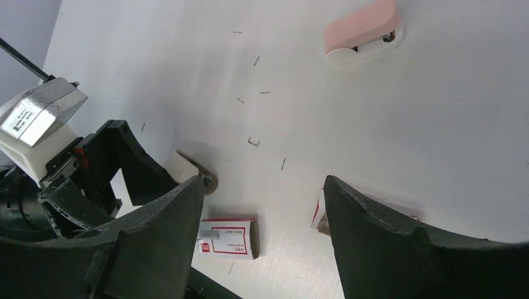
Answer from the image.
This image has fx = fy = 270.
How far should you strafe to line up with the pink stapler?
8.1 cm to the right

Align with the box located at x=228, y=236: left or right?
left

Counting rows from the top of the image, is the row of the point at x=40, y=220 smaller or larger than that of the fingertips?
larger

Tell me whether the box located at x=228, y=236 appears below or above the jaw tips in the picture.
below

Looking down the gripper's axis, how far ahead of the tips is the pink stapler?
12.6 cm

